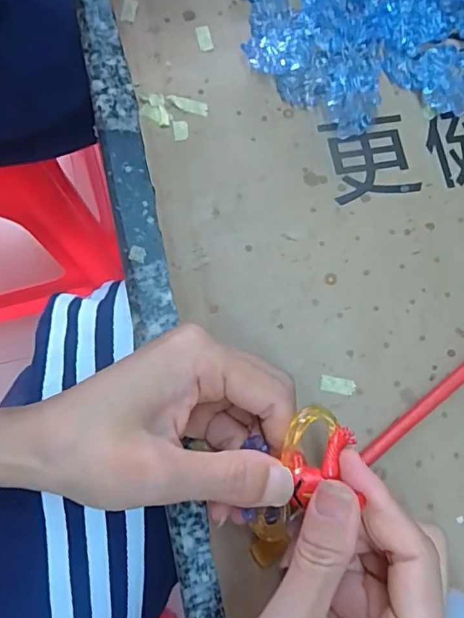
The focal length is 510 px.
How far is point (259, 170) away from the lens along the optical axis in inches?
10.93

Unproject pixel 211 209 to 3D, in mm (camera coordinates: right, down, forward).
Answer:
(-9, -51, 272)

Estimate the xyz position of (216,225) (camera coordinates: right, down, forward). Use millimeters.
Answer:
(-6, -43, 270)

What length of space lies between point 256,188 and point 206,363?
12.0cm

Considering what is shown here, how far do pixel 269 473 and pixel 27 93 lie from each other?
0.416 m

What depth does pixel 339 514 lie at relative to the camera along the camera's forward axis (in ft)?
0.578

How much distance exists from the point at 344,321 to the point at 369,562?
113 mm

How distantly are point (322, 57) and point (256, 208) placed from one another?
0.315ft

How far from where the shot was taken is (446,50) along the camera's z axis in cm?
28.5

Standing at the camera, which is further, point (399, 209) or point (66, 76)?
point (66, 76)

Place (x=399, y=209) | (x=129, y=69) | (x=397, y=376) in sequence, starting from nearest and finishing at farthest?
(x=397, y=376)
(x=399, y=209)
(x=129, y=69)

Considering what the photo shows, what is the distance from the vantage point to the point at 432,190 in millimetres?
279

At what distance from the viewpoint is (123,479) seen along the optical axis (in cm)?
17.4

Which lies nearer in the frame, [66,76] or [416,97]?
[416,97]

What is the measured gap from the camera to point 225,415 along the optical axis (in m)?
0.227

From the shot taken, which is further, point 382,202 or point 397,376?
point 382,202

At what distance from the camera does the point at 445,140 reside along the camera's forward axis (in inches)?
11.33

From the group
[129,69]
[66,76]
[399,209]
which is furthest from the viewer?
[66,76]

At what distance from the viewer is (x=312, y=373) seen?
0.250 m

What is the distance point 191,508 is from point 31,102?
0.390 metres

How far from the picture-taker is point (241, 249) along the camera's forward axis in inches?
10.47

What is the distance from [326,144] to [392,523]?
200mm

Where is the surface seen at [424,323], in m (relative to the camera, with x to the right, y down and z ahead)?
(0.101, 0.008, 0.258)
